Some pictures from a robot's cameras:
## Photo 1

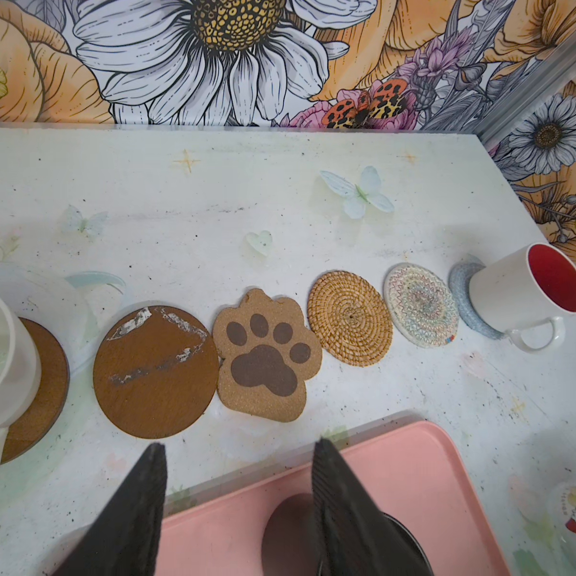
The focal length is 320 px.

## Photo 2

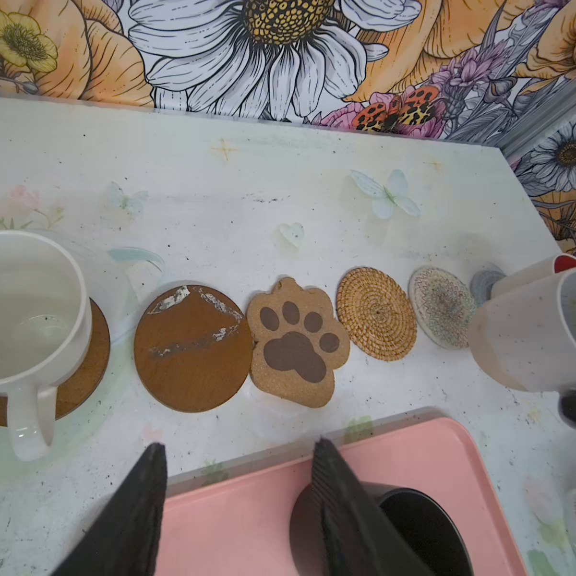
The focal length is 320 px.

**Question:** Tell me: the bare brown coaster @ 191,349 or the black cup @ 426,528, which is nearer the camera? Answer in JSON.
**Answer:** {"answer": "black cup"}

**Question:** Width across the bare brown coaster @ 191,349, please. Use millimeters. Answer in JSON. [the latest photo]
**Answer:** {"answer_mm": 107}

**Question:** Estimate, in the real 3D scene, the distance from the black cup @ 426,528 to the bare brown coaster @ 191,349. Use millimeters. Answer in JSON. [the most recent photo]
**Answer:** {"answer_mm": 211}

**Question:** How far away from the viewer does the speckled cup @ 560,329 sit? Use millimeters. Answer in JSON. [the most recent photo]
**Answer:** {"answer_mm": 246}

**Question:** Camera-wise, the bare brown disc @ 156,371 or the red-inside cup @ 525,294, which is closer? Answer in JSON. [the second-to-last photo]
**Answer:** {"answer": "bare brown disc"}

